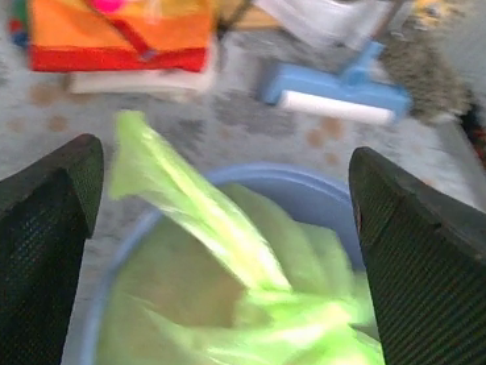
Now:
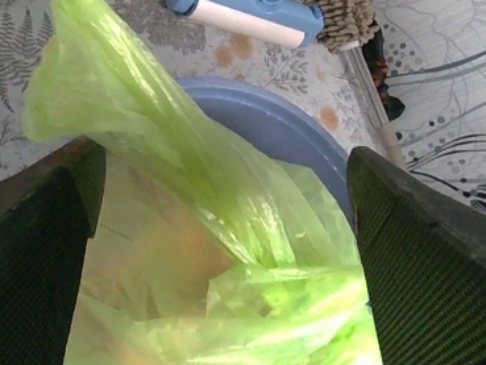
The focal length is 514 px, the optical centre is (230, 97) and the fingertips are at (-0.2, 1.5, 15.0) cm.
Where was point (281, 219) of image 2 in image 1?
[278, 258]
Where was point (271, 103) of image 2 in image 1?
[321, 181]
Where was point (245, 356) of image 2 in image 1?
[248, 352]
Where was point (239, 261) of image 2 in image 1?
[245, 286]
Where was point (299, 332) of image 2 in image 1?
[286, 336]
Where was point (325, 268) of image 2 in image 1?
[318, 296]
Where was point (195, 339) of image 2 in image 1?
[215, 339]
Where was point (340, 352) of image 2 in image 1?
[322, 356]
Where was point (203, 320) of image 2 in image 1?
[227, 330]
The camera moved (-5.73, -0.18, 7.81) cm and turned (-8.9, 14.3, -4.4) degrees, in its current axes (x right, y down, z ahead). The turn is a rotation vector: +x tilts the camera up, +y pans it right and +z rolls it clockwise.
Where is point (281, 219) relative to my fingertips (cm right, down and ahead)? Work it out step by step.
Same point in image 1: (278, 258)
Lens distortion: small
Corrected for the turn = (278, 258) rotated by (8.9, -14.3, 4.4) degrees = (140, 173)
Disparity in x = 140 - 281 = -141 px
Pixels from centre = 140 - 230 = -90 px
Depth = (focal length * move right - pixels from centre * move ahead) / disparity = (514 * (-5.73) - (-90) * 7.81) / (-141) = (-2945.22 - (-702.9)) / (-141) = -2242.32 / (-141) = 15.9 cm
Right of the camera = (x - centre x) * depth / focal length = (281 - 230) * 15.9 / 514 = 1.6 cm
Down from the camera = (y - centre y) * depth / focal length = (219 - 97) * 15.9 / 514 = 3.8 cm
Offset = (right, down, depth) - fingertips = (1.6, 3.8, 15.9) - (-0.2, 1.5, 15.0) = (1.8, 2.3, 0.9) cm
If I closed now, would that point be between the fingertips? no
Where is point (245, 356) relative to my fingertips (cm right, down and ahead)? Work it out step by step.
Same point in image 1: (248, 352)
Lens distortion: small
Corrected for the turn = (248, 352) rotated by (8.9, -14.3, 4.4) degrees = (105, 260)
Disparity in x = 105 - 245 = -140 px
Pixels from centre = 105 - 230 = -125 px
Depth = (focal length * move right - pixels from centre * move ahead) / disparity = (514 * (-5.73) - (-125) * 7.81) / (-140) = (-2945.22 - (-976.25)) / (-140) = -1968.97 / (-140) = 14.1 cm
Right of the camera = (x - centre x) * depth / focal length = (245 - 230) * 14.1 / 514 = 0.4 cm
Down from the camera = (y - centre y) * depth / focal length = (356 - 97) * 14.1 / 514 = 7.1 cm
Offset = (right, down, depth) - fingertips = (0.4, 7.1, 14.1) - (-0.2, 1.5, 15.0) = (0.6, 5.6, -0.9) cm
If I closed now, would that point be between the fingertips? no
